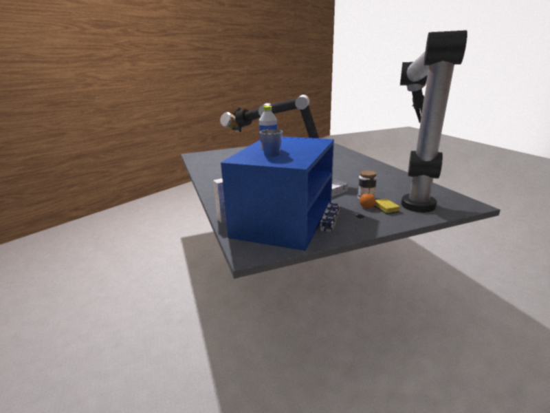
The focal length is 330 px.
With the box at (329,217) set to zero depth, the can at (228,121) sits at 43 centimetres.
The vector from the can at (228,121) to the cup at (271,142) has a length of 66 centimetres.
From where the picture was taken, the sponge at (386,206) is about 139 centimetres away.
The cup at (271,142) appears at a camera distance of 115 centimetres.
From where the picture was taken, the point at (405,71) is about 156 centimetres away.
